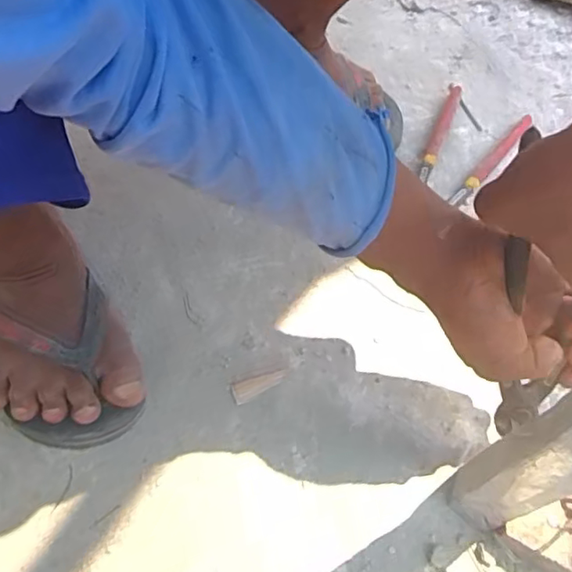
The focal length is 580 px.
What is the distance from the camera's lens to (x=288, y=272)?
20.19 inches

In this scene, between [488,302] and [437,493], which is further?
[437,493]

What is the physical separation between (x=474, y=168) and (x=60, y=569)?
0.496 meters

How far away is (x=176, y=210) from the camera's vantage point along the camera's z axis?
0.546 m

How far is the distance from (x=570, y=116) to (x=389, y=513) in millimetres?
476

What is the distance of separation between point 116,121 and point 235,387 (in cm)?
26.4

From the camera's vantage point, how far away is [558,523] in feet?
1.256

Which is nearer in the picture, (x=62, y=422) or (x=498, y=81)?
(x=62, y=422)

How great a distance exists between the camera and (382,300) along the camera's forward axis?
0.503 meters

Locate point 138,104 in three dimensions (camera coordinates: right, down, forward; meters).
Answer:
(-0.058, -0.072, 0.233)

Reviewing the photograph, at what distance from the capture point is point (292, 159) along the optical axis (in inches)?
10.86

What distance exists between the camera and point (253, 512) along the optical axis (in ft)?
1.352

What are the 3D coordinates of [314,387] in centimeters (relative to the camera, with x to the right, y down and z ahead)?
(2.2, 8.0, 46.2)

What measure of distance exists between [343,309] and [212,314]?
11.0cm

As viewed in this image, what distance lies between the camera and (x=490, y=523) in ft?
1.296

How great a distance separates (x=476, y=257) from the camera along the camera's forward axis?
338 mm

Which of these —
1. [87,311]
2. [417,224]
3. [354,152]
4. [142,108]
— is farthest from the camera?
[87,311]

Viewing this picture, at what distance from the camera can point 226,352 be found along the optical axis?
473mm

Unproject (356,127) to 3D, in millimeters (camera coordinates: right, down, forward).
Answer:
(36, -80, 294)

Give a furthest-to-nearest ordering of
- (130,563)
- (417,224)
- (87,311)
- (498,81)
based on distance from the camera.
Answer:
(498,81), (87,311), (130,563), (417,224)

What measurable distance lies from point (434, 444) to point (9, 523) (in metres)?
0.304

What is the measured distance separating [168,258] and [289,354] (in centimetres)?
14.1

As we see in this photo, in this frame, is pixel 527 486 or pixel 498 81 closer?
pixel 527 486
